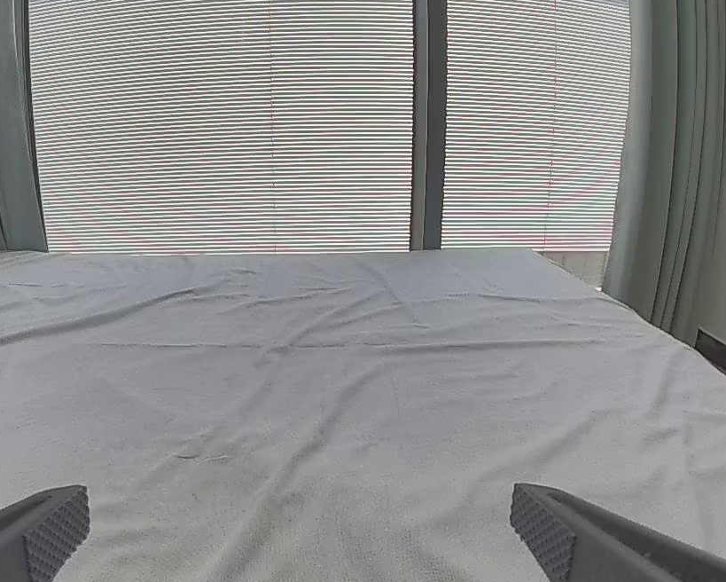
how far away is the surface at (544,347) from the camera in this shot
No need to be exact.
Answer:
About 85 centimetres.
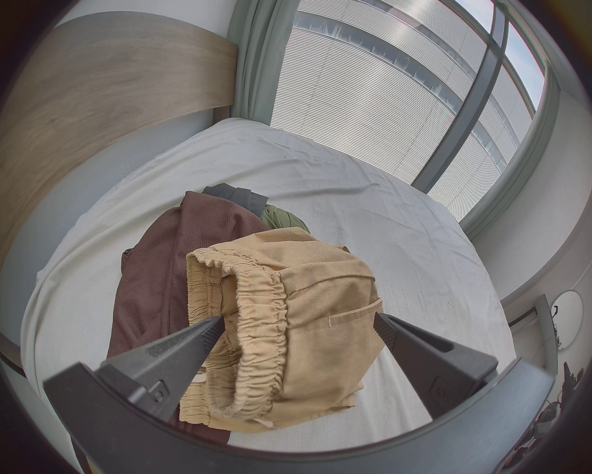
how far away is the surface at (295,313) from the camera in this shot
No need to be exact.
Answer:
About 9 centimetres.
